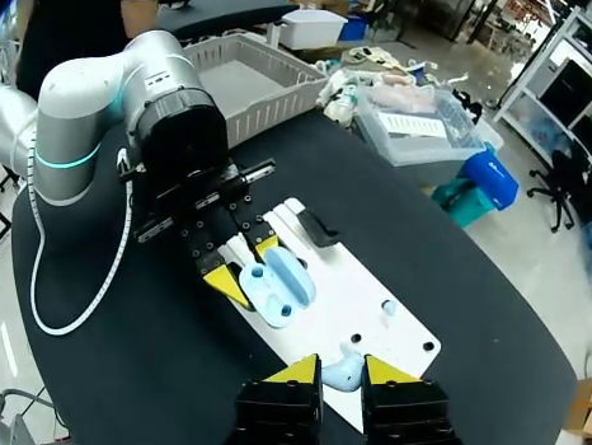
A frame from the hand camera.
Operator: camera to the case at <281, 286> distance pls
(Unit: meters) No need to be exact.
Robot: I'd say 0.18 meters.
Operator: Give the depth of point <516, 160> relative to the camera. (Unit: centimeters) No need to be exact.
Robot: Approximately 185 centimeters.
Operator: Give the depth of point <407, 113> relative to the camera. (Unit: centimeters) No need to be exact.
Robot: It's roughly 75 centimeters from the lens.
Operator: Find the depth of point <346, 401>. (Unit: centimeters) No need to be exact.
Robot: Roughly 25 centimeters from the viewpoint.
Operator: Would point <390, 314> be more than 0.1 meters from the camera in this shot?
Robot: yes
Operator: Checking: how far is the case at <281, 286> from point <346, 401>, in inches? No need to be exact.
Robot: Around 7 inches.
